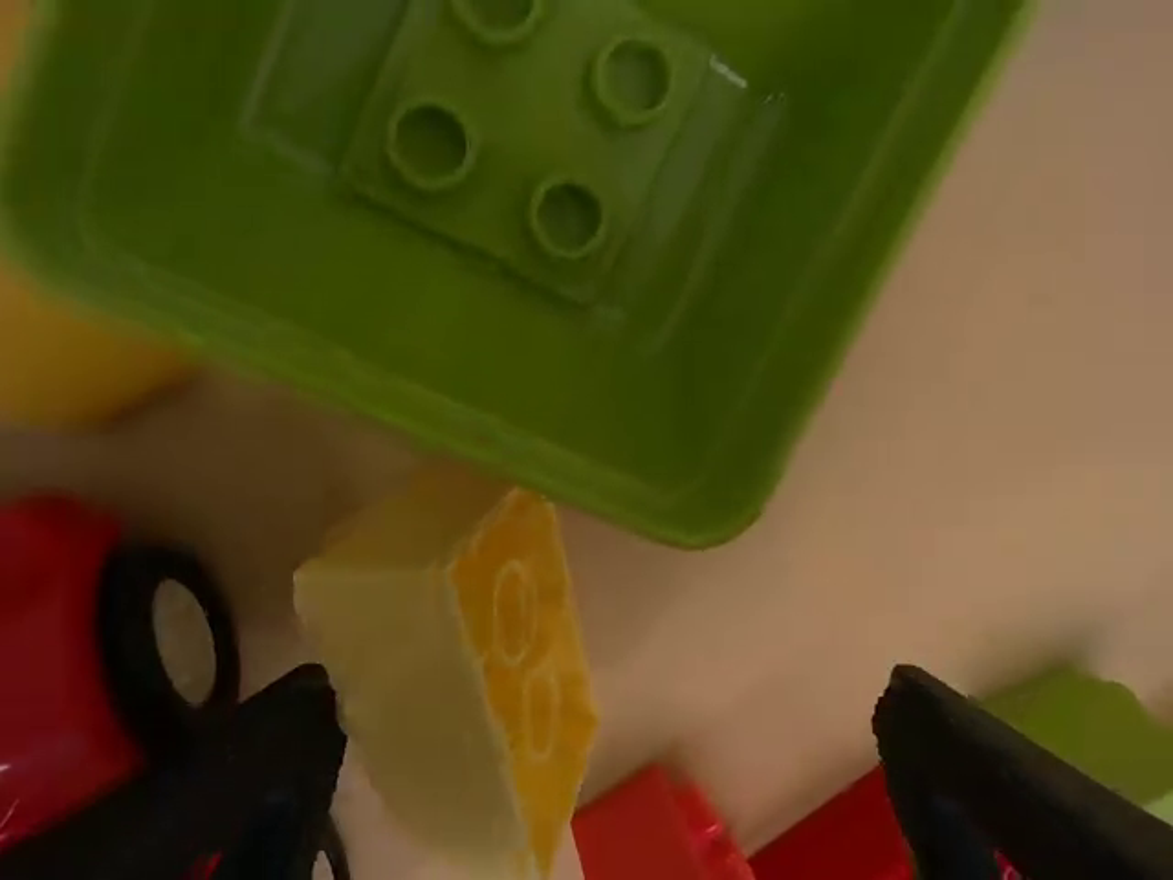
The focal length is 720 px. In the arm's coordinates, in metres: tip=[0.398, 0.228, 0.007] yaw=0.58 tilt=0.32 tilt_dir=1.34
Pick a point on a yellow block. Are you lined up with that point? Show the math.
Yellow block: pixel (534, 640)
Going straight down, the gripper lands at: (600, 693)
Gap right in the picture ≈ -0.009 m
Gap up in the picture ≈ 0.012 m
Picture right, in the arm's axes = (cos(yaw), sin(yaw)) = (cos(0.58), sin(0.58)) = (0.836, 0.548)
Picture up, in the arm's axes = (-sin(yaw), cos(yaw)) = (-0.548, 0.836)
Move = gap right × picture right + gap up × picture up = -0.009 × (0.836, 0.548) + 0.012 × (-0.548, 0.836) = (-0.014, 0.005) m
New position = tip + move = (0.398, 0.228) + (-0.014, 0.005) = (0.384, 0.233) m
Distance to move = √((-0.014)² + 0.005²) = 0.015 m
Lined up (within 0.02 m)? 0.015 < 0.02, so yes
